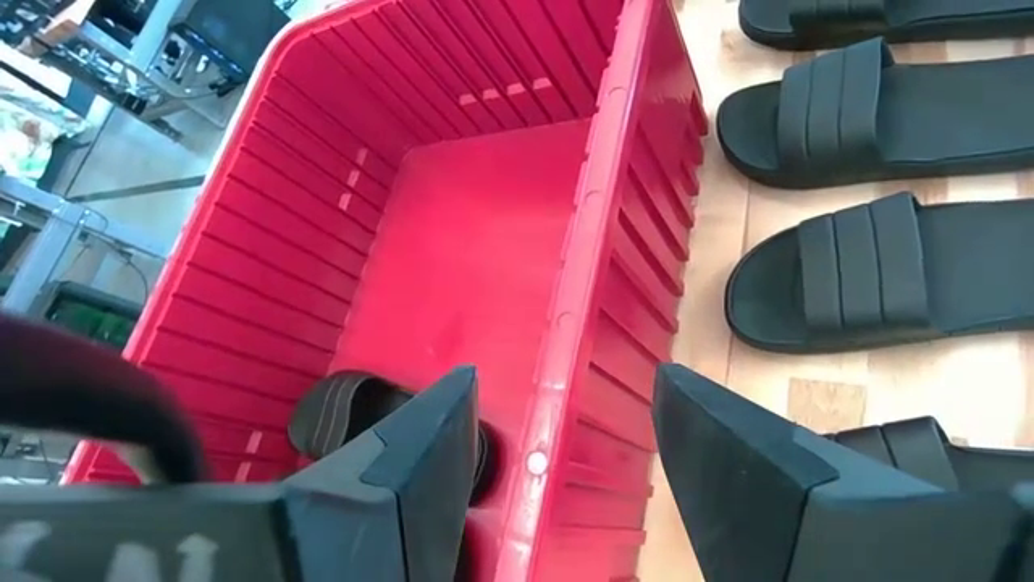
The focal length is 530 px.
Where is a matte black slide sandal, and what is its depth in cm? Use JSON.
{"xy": [863, 120], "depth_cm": 36.6}
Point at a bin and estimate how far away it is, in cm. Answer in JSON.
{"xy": [440, 225], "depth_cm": 60.8}
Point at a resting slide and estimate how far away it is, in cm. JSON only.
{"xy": [795, 25], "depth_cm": 44.5}
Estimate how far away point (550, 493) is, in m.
0.220
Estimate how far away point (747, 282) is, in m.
0.388
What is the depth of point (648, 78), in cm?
33.3
